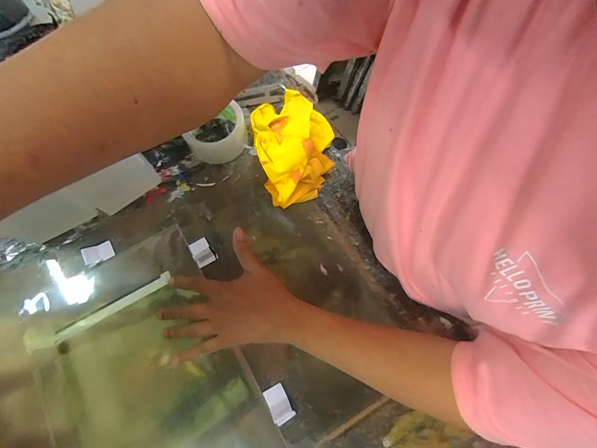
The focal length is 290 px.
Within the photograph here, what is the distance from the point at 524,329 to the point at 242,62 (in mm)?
312

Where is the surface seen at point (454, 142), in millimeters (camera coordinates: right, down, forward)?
(124, -64, 233)

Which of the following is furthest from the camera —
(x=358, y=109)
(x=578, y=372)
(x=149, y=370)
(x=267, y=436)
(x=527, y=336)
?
(x=358, y=109)

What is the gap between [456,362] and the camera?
11.87 inches

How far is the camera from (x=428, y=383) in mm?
302

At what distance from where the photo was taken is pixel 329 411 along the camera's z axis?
37.7cm

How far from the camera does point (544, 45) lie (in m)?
0.166

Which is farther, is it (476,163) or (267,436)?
(267,436)

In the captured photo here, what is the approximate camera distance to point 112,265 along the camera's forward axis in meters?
0.436

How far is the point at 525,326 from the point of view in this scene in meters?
0.236

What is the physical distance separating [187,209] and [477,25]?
0.405 meters

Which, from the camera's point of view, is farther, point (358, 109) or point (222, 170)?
point (358, 109)

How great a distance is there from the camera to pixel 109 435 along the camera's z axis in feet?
3.012

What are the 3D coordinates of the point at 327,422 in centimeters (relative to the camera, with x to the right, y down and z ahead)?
(3.7, 25.2, 37.2)

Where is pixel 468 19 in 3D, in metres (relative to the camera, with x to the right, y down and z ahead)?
(0.108, -0.130, 0.186)

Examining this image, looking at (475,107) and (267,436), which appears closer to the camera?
(475,107)

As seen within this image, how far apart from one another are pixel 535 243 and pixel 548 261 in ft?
0.046

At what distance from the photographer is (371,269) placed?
17.01 inches

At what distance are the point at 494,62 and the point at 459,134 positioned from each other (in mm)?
51

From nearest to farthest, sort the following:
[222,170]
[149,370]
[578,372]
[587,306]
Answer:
[587,306], [578,372], [222,170], [149,370]

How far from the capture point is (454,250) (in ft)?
0.858

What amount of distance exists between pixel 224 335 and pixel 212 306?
0.125 ft

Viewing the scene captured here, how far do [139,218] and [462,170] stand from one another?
436 mm
